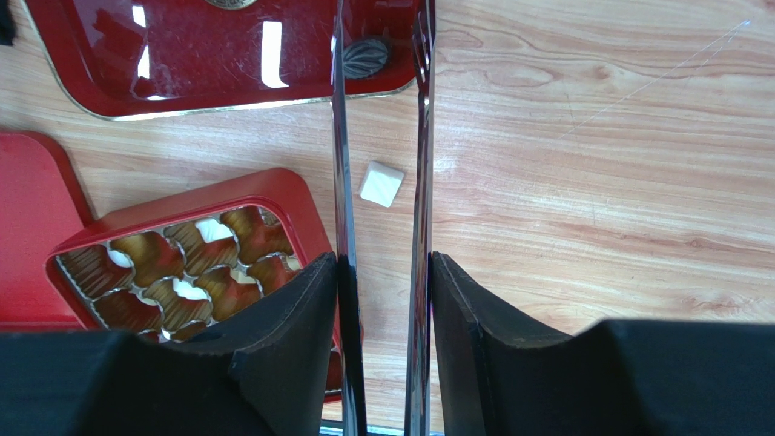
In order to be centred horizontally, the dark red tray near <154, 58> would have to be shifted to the right.
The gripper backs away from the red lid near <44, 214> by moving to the right.
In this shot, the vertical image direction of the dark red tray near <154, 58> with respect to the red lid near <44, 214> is up.
